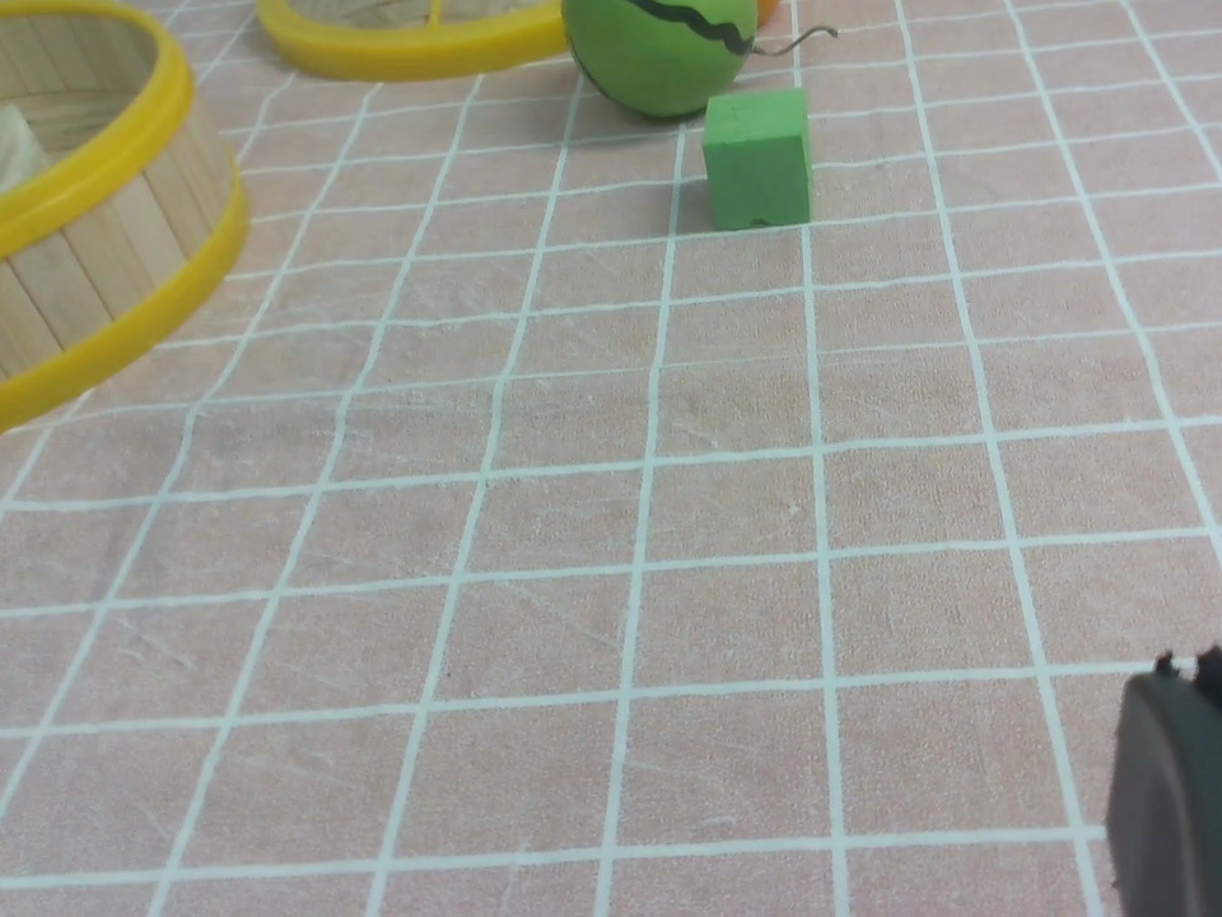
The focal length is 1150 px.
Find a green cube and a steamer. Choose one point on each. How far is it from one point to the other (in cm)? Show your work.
Green cube: pixel (760, 157), depth ≈ 39.0 cm
Steamer: pixel (36, 254), depth ≈ 35.9 cm
Gap across the image ≈ 22.8 cm
Depth gap = 39.0 − 35.9 = 3.1 cm
Distance = √(gap across the image² + depth gap²) = √(22.8² + 3.1²) = 23.0 cm
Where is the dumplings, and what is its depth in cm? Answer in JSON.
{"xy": [10, 157], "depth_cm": 40.9}
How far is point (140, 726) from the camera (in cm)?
28.3
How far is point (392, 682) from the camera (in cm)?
28.2
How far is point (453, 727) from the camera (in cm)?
27.0
